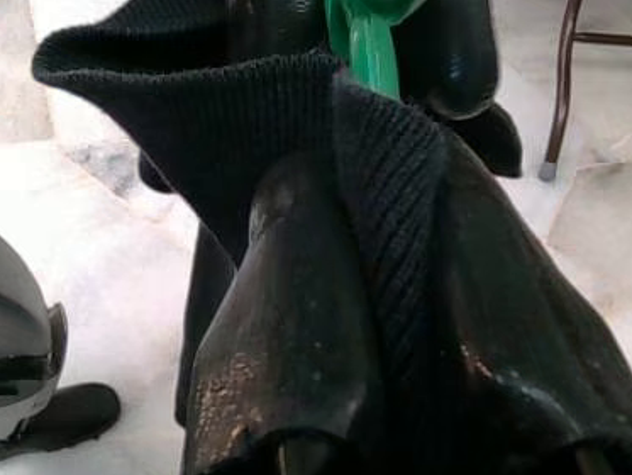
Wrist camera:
**what is distance of the surface at (x=568, y=197) to the camera
[inches] Just the number.**
43.2

**whether the surface at (x=165, y=231) is farther from the viewer than the surface at (x=309, y=24)**
Yes.

**Based on this photo, what's the distance between the surface at (x=387, y=151) and the surface at (x=565, y=209) in inches? Just the number.**
42.8

**Give the depth of the surface at (x=56, y=448) relative to the camera. [inches] Just the number.**
32.0

**how far away is the surface at (x=387, y=151) from the camera in this shot
[inches] Just the number.**
2.8

**Is the gap between the camera and the surface at (x=565, y=209) smaller than 30 inches?**
No.

**Find out if the surface at (x=210, y=177) is farther than 2 inches from the camera**
Yes.

